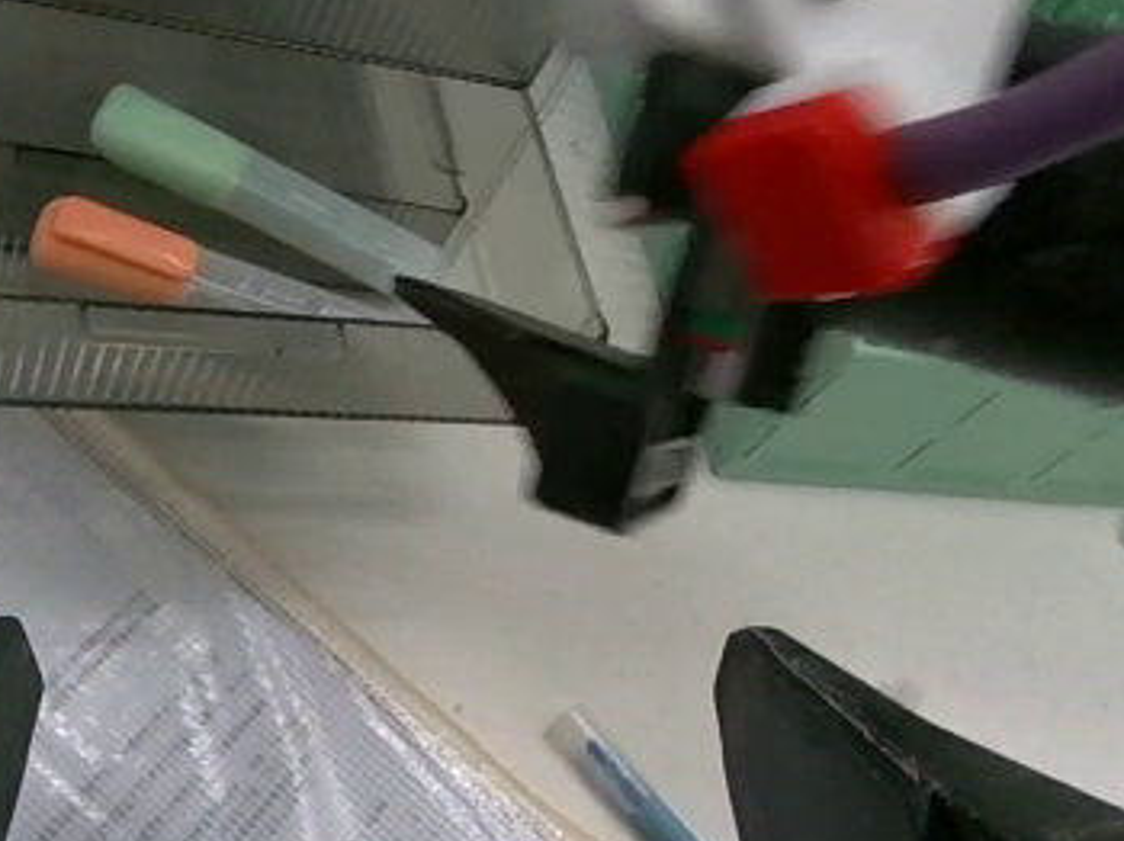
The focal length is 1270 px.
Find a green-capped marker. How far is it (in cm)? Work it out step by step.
Position in the image: (255, 184)
Endpoints: (98, 112), (429, 277)
Size in the image = sqrt((429 - 98)^2 + (277 - 112)^2) = 370 px
Physical size ≈ 11.2 cm
Distance from the camera = focal length * physical size / size in the image = 1270 * 11.2 / 370 = 38.4 cm
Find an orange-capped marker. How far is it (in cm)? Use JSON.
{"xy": [136, 255], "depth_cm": 35.6}
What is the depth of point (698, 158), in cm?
12.6
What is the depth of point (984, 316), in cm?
19.0
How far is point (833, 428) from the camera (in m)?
0.49
